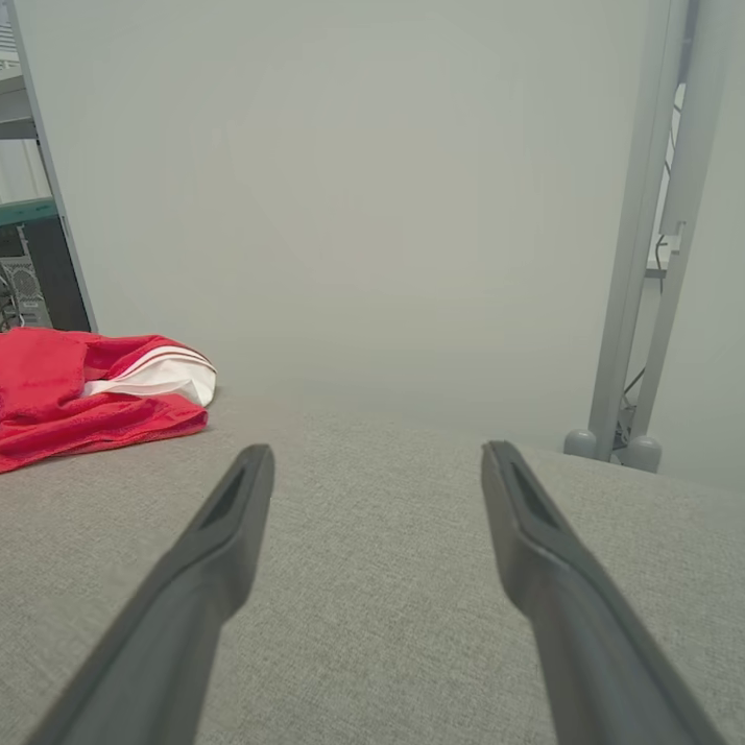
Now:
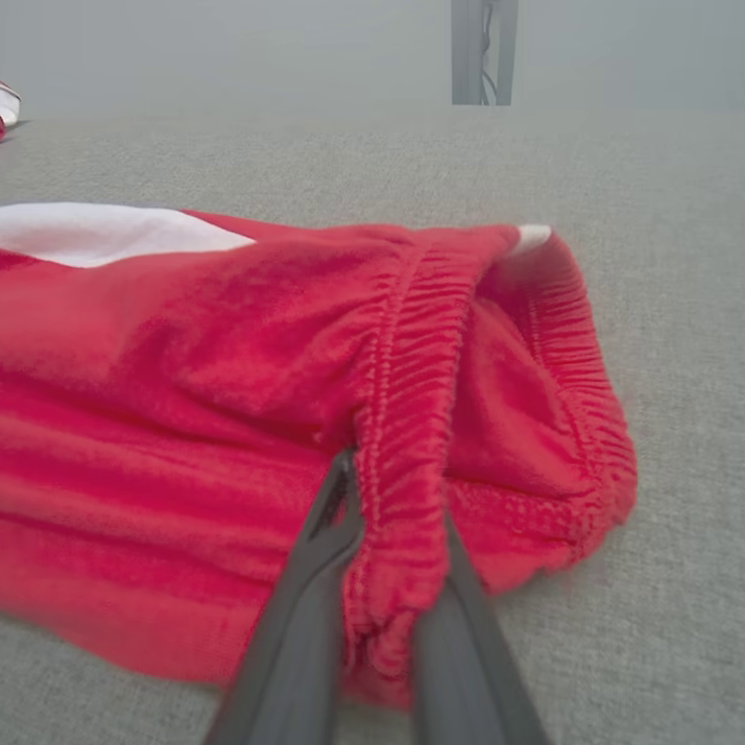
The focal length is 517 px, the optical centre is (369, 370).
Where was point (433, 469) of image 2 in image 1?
out of view
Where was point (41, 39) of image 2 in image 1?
[231, 294]
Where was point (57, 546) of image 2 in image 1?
out of view
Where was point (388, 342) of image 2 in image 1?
out of view
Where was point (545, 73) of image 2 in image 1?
[699, 403]
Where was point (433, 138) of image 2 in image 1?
[649, 560]
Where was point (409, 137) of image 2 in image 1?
[621, 552]
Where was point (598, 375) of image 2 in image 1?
out of view
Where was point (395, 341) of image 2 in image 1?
out of view
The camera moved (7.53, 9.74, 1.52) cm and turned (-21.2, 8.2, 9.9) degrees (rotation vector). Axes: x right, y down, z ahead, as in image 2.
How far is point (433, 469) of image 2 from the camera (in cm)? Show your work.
Match in image 1: out of view, so can't triangulate
Estimated depth ≈ 7.9 cm
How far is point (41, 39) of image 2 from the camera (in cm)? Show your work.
Match in image 1: (231, 294)
Lens distortion: too large to triangulate
Estimated depth ≈ 70.6 cm
